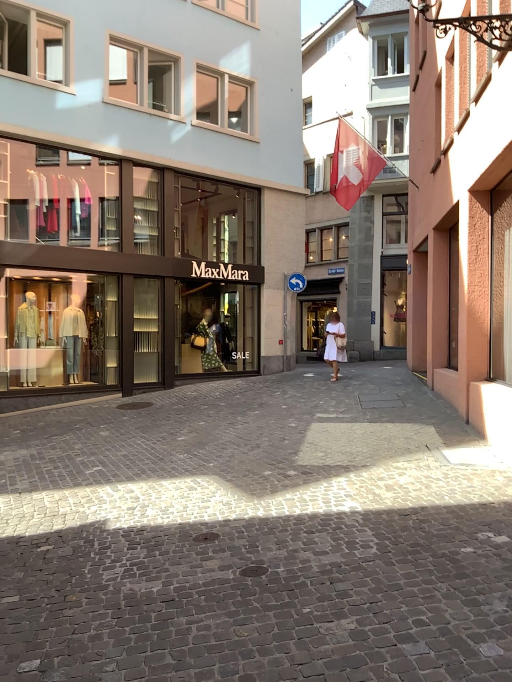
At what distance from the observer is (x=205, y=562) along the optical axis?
372 cm

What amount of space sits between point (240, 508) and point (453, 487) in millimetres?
1852

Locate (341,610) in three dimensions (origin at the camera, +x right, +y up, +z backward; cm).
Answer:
(44, -140, -294)

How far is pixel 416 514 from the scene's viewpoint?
14.2 ft

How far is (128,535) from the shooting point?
14.3ft

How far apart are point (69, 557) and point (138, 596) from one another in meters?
0.96

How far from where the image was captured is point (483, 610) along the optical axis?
2855 mm

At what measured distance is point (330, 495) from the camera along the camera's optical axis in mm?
4945

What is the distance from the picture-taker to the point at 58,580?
11.8 feet

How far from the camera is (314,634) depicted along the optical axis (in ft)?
8.93

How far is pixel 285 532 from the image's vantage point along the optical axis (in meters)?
4.15

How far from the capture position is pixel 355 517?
4375mm

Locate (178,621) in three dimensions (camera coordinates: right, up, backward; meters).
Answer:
(-0.41, -1.47, -2.96)

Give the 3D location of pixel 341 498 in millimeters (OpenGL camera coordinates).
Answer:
(720, -1362, -4863)
